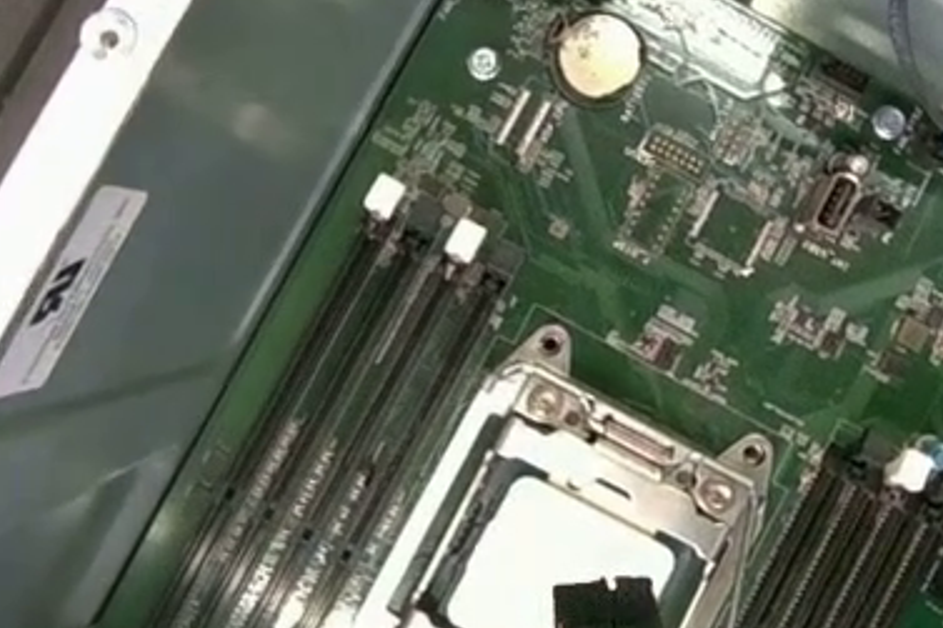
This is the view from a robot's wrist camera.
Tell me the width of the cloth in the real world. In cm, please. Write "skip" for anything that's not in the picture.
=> skip
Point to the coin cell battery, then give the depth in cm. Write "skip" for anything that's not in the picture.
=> (594, 58), 23.6cm
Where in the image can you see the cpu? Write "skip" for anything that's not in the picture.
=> (509, 559)
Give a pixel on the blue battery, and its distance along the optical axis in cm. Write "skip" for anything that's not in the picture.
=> skip
